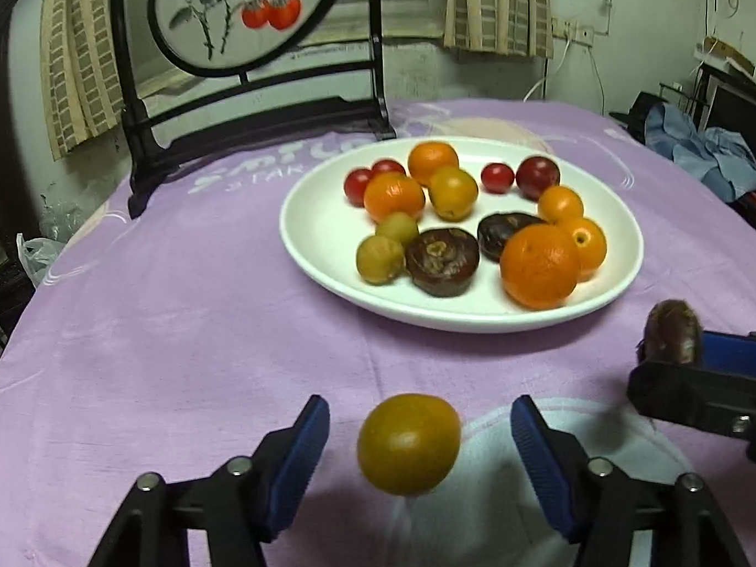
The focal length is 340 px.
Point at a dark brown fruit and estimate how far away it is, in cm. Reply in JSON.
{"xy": [441, 256], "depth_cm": 18.0}
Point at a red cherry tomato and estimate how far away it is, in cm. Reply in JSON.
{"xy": [359, 177], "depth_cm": 24.7}
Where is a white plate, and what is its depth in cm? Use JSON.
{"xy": [322, 229], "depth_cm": 23.2}
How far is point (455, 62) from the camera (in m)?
0.852
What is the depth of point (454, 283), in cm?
17.9
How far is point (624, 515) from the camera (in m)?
0.053
